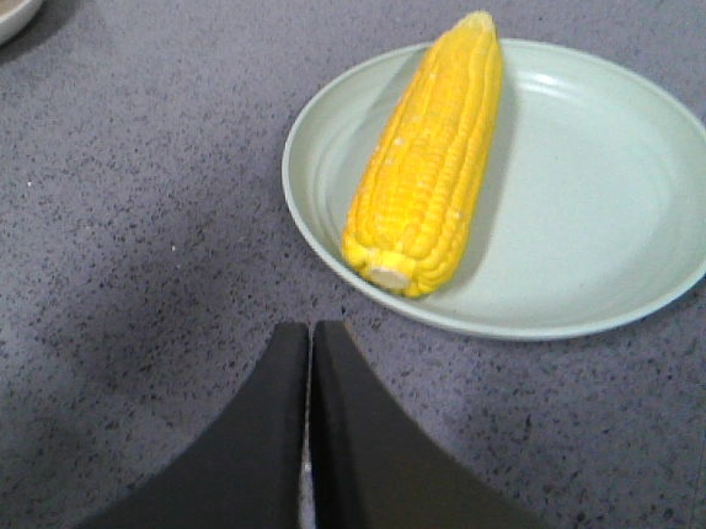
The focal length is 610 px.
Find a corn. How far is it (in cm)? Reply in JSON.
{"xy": [415, 199], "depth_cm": 25.1}
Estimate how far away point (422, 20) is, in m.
0.41
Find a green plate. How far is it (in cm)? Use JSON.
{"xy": [587, 240], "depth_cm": 27.8}
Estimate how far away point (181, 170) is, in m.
0.33
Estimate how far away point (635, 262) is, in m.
0.27
